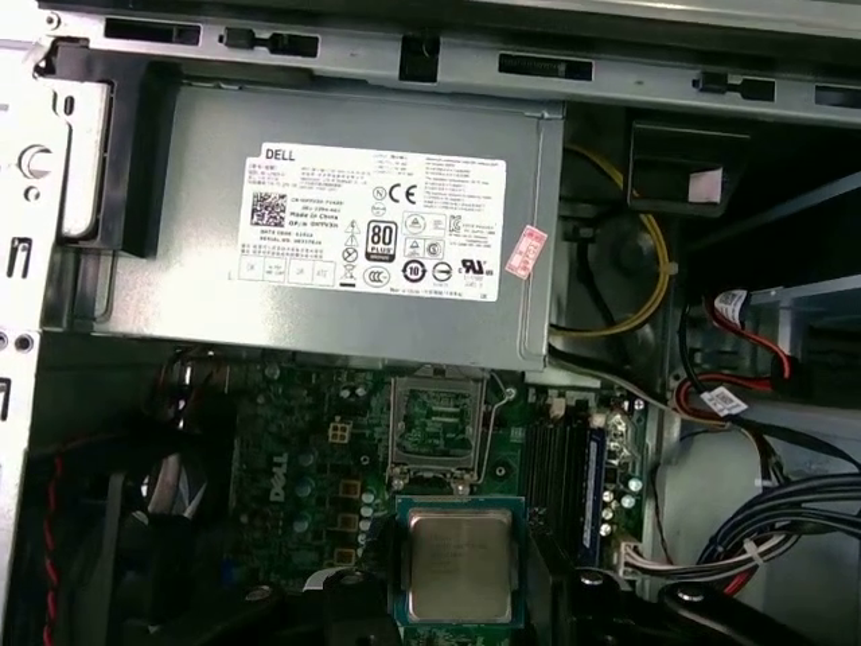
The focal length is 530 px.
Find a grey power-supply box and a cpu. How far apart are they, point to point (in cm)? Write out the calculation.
Grey power-supply box: at (335, 228), depth: about 15.7 cm
Cpu: at (459, 563), depth: about 15.1 cm
Offset across the image: about 10.3 cm
Depth offset = 15.7 - 15.1 = 0.6 cm
Straight-line distance = sqrt(offset across the image^2 + depth offset^2) = sqrt(10.3^2 + 0.6^2) = 10.3 cm
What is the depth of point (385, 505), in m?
0.29
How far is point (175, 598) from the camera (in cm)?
19.7
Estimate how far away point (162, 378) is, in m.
0.21
